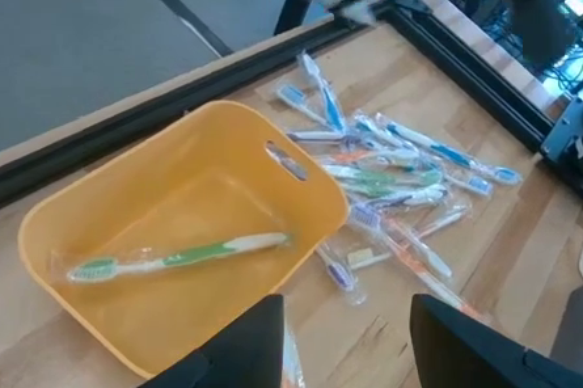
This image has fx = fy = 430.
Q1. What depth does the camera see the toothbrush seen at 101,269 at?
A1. The estimated depth of the toothbrush seen at 101,269 from the camera is 297 millimetres.

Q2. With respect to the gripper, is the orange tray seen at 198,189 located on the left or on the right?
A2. With the gripper as reference, the orange tray seen at 198,189 sits to the left.

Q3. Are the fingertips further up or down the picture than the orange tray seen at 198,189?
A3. The fingertips are further down in the picture.

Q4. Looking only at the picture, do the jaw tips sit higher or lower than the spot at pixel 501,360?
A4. The jaw tips are higher in the picture.

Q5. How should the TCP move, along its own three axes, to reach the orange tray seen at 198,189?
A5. The hand-frame displacement from the fingertips to the orange tray seen at 198,189 is 118 millimetres to the left, 40 millimetres down and 280 millimetres forward.

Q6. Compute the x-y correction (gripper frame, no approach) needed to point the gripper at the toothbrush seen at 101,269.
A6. In the tool frame, pointing the fingers straight at the toothbrush seen at 101,269 calls for a shift of 162 millimetres to the left and 71 millimetres down.

